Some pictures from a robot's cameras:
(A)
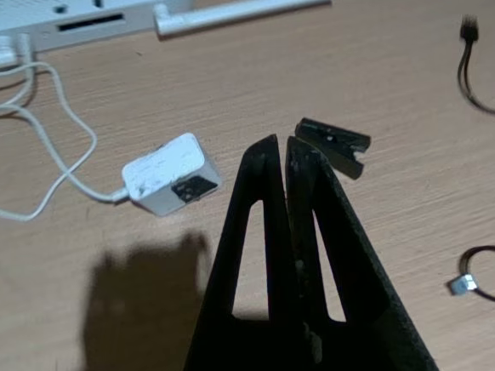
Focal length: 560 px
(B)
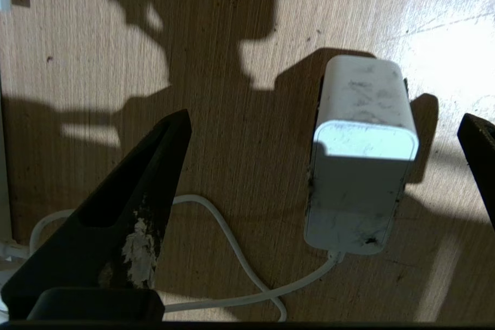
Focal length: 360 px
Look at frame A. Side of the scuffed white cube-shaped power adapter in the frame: left.
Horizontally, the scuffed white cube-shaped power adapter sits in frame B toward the right.
